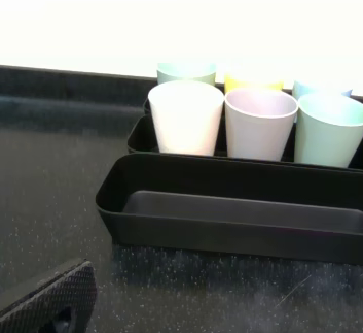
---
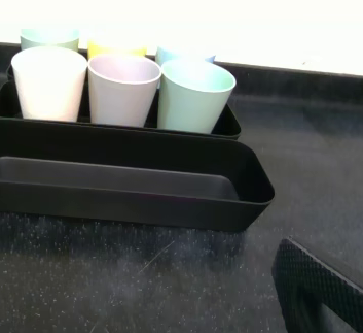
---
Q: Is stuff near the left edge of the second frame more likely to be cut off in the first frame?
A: no
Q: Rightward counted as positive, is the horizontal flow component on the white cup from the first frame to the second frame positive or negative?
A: negative
